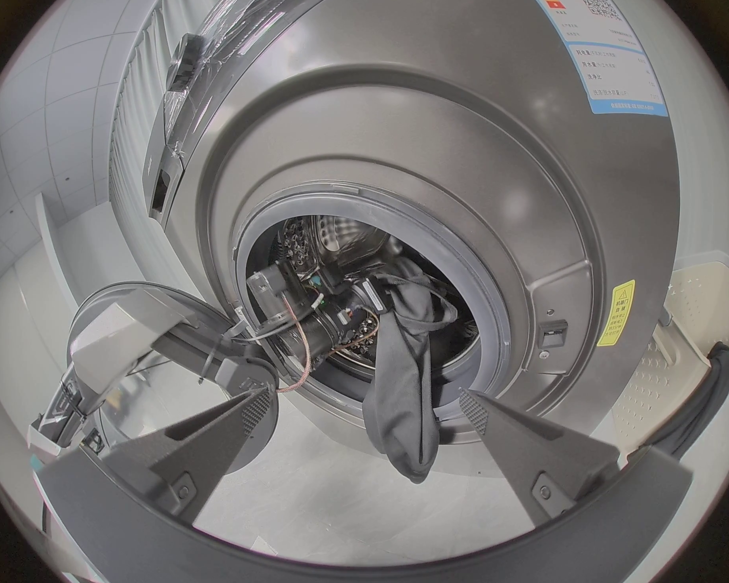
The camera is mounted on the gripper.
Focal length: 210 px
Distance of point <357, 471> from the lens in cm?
The distance between the camera and point <357, 471> comes out to 46.0 cm.
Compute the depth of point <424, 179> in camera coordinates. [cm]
The depth of point <424, 179> is 10.6 cm.
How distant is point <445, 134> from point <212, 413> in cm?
In the real scene, point <212, 413> and point <445, 134> are separated by 16.4 cm, point to point.
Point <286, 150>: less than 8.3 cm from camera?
no
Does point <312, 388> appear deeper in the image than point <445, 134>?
yes
